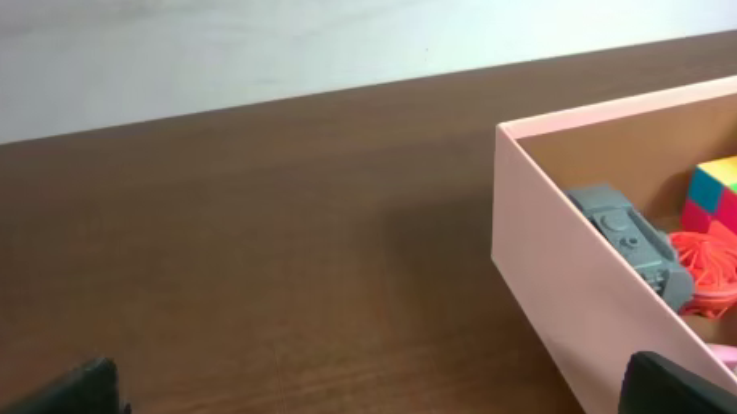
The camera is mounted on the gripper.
Prompt: So how far is the spot at pixel 650,384 from the spot at pixel 552,293? Report lengths in centimetres. Just the number.
Response: 19.0

Prompt: closer to camera: the spot at pixel 589,411 or the spot at pixel 367,179?
Response: spot at pixel 589,411

Prompt: Can you tell if the spot at pixel 546,211 is more than 20 cm away from the camera?
Response: Yep.

